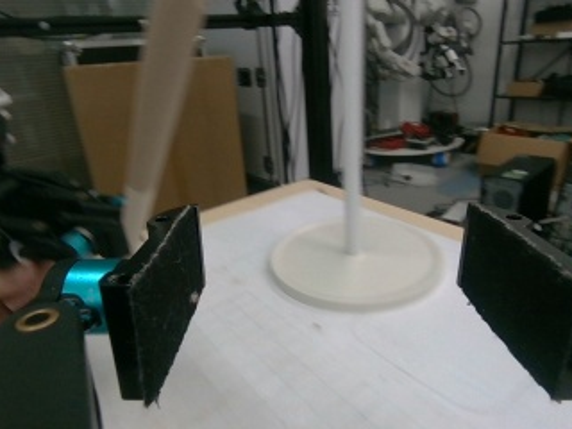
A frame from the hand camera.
camera range to the utensil at (158, 108) (cm): 17
the surface at (324, 251) vs the surface at (320, 86) farther: surface at (320, 86)
the surface at (351, 120) camera range (cm): 41
lens-to-surface at (181, 168) distance (cm): 189
distant one of the surface at (199, 193), the surface at (517, 199): surface at (199, 193)
the surface at (510, 52) range from camera (cm): 299
